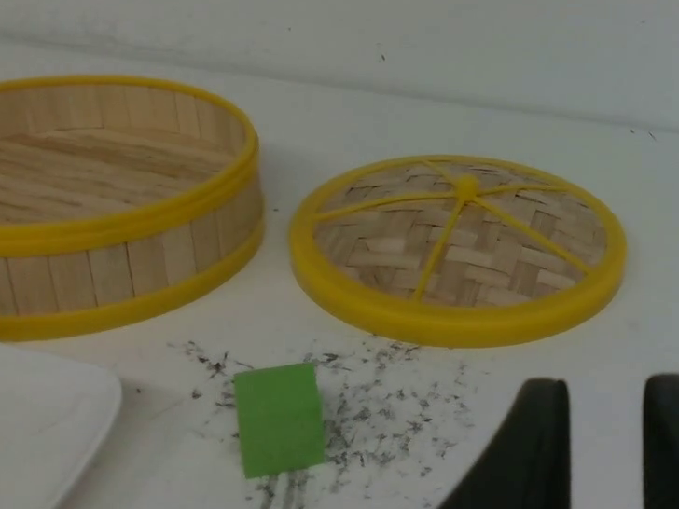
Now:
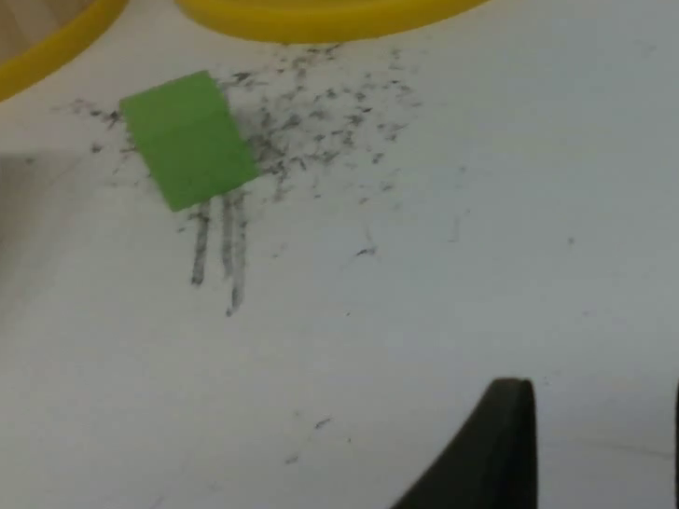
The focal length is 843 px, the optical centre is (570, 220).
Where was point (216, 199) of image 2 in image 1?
[284, 476]
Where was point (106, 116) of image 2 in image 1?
[211, 365]
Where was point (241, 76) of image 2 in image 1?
[330, 357]
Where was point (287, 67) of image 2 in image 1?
[371, 358]
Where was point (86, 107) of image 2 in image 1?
[196, 351]
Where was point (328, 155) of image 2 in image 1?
[385, 457]
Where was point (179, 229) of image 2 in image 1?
[247, 497]
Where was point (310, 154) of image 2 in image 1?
[370, 451]
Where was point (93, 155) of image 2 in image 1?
[192, 400]
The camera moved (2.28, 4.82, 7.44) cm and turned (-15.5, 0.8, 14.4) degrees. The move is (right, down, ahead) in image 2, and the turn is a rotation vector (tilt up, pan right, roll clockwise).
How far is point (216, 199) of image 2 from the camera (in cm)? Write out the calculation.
Same point in image 1: (284, 476)
Lens distortion: small
Without the rotation = (284, 476) rotated by (15.5, -0.8, -14.4) degrees = (328, 304)
Disparity in x = 328 − 216 = 112 px
Pixels from centre = 328 − 570 = -242 px
Depth = (focal length × move right − pixels from centre × move ahead) ÷ disparity = (843 × 2.28 − (-242) × 7.44) ÷ 112 = (1922.04 − (-1800.48)) ÷ 112 = 3722.52 ÷ 112 = 33.2 cm
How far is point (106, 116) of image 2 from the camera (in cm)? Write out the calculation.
Same point in image 1: (211, 365)
Lens distortion: small
Without the rotation = (211, 365) rotated by (15.5, -0.8, -14.4) degrees = (224, 223)
Disparity in x = 224 − 106 = 118 px
Pixels from centre = 224 − 570 = -346 px
Depth = (focal length × move right − pixels from centre × move ahead) ÷ disparity = (843 × 2.28 − (-346) × 7.44) ÷ 118 = (1922.04 − (-2574.24)) ÷ 118 = 4496.28 ÷ 118 = 38.1 cm
